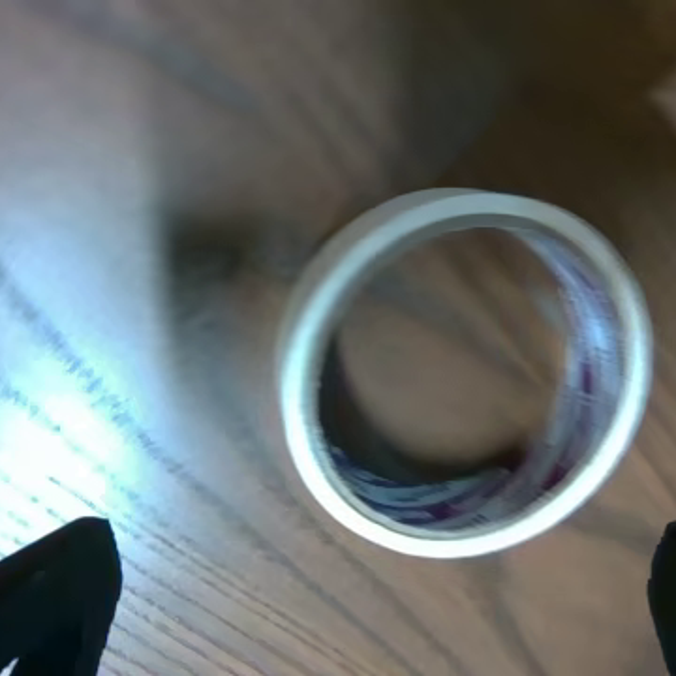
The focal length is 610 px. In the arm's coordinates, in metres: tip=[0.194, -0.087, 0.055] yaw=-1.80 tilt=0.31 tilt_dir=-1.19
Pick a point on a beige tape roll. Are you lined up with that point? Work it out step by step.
Beige tape roll: at (464, 517)
Spot straight below the gripper: (326, 438)
Error right in the image ~ 0.038 m
Error up in the image ~ -0.030 m
Image right, in the arm's axes = (cos(yaw), sin(yaw)) = (cos(-1.80), sin(-1.80)) = (-0.227, -0.974)
Image up, in the arm's axes = (-sin(yaw), cos(yaw)) = (0.974, -0.227)
Move = error right * image right + error up * image up = 0.038 * (-0.227, -0.974) + (-0.030) * (0.974, -0.227) = (-0.038, -0.030) m
New position = tip + move = (0.194, -0.087) + (-0.038, -0.030) = (0.156, -0.117) m
Distance to move = sqrt((-0.038)**2 + (-0.030)**2) = 0.048 m
Lined up (within 0.02 m)? 0.048 >= 0.02, so no
